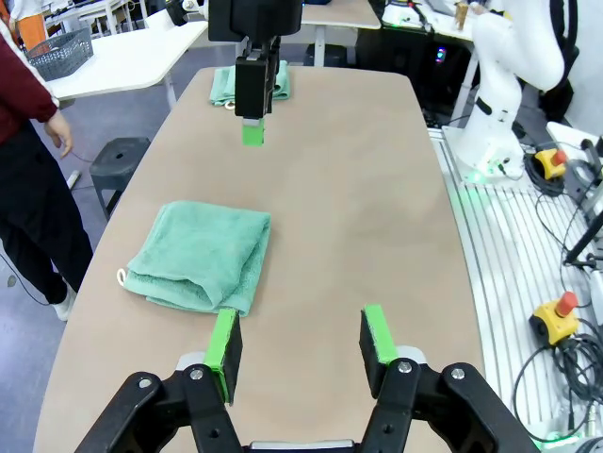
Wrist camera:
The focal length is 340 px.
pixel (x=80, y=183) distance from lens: 6.1 feet
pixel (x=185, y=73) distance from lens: 8.8 feet
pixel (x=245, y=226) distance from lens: 1.7 feet
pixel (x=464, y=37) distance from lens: 4.7 feet
